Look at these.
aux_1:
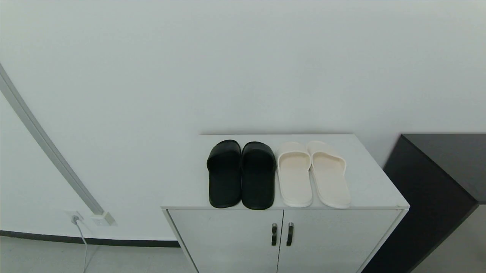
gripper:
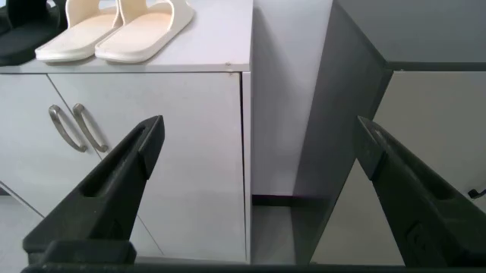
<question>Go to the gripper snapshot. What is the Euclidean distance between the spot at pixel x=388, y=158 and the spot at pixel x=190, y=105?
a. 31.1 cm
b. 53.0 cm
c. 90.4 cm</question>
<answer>a.</answer>
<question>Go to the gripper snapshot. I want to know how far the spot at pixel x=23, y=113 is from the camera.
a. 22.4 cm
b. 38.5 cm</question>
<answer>b.</answer>
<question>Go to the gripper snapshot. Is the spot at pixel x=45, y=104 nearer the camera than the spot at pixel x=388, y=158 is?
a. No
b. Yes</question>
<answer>a.</answer>
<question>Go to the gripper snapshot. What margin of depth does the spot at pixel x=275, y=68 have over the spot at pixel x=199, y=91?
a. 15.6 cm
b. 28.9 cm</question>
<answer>b.</answer>
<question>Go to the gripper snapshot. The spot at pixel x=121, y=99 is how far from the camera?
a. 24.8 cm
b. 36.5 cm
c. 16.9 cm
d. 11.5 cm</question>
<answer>b.</answer>
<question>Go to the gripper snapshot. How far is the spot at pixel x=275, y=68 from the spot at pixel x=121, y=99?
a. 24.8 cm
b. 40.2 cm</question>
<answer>b.</answer>
